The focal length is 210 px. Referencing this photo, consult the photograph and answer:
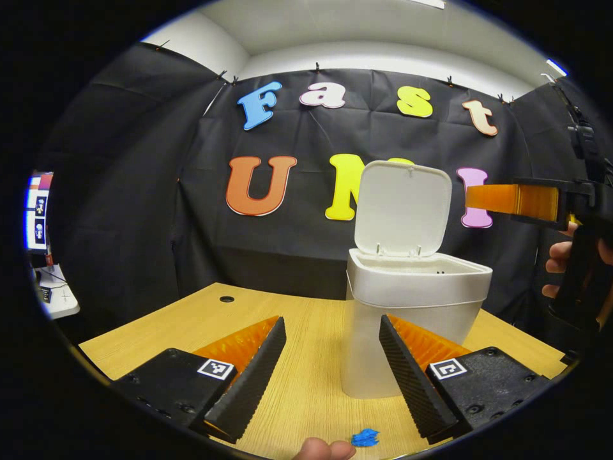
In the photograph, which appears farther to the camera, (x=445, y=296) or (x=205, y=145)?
(x=205, y=145)

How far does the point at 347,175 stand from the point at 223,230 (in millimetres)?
547

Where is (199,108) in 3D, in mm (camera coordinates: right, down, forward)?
(-582, -696, 764)

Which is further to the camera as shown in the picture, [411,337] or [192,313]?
[192,313]

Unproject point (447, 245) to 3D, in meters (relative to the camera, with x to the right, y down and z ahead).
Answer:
(0.530, 0.066, 0.639)

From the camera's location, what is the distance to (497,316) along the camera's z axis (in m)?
0.521

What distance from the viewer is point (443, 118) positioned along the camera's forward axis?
2.244 ft

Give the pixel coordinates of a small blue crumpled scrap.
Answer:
[367,438]

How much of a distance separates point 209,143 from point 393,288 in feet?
3.238

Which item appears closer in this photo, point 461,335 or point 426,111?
point 461,335

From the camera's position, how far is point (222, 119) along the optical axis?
2.655 feet

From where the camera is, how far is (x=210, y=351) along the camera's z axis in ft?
0.285

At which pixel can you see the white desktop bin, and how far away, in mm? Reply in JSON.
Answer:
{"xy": [412, 315], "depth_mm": 174}

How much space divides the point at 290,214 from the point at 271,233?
0.352 feet

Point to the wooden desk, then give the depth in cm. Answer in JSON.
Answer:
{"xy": [187, 326], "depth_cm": 40.4}

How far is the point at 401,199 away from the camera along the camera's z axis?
13.66 inches

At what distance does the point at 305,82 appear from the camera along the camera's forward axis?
0.776 meters

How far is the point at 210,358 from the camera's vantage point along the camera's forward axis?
0.261 feet

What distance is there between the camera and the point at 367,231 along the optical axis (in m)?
0.364

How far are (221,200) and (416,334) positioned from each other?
0.841 meters

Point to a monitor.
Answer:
(36,211)

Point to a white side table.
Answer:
(56, 296)
